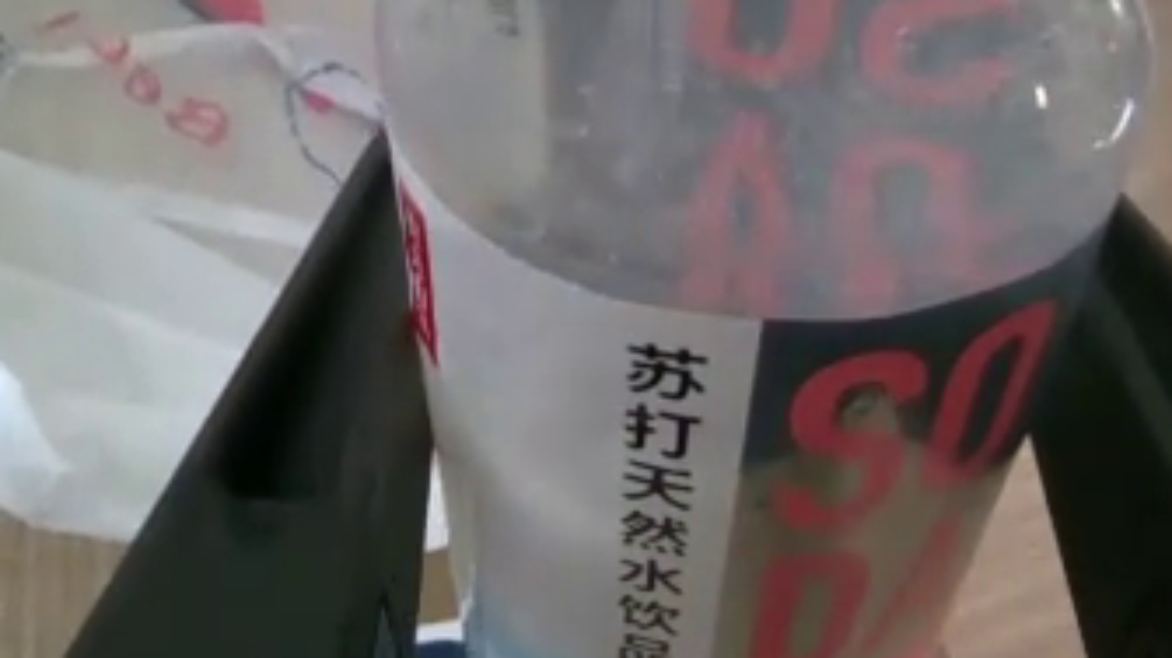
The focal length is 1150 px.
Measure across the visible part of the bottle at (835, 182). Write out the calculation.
Physical span ≈ 5.3 cm
Edge pixels: (392, 159), (1115, 197)
Apparent span = √((1115 − 392)² + (197 − 159)²) = 724 px
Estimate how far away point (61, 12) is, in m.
0.297
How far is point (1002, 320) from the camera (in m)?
0.082
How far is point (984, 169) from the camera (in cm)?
7.6
